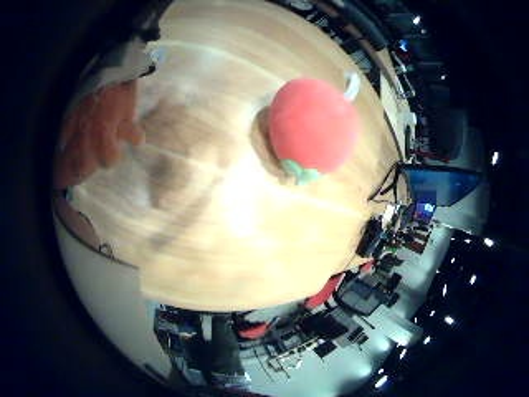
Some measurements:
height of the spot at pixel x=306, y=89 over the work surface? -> 7.6 centimeters
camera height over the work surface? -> 17.1 centimeters
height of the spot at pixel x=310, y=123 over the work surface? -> 8.0 centimeters
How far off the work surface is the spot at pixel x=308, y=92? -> 7.8 centimeters
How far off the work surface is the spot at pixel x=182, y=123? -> 0.0 centimeters
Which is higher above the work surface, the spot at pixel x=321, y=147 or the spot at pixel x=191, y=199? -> the spot at pixel x=321, y=147
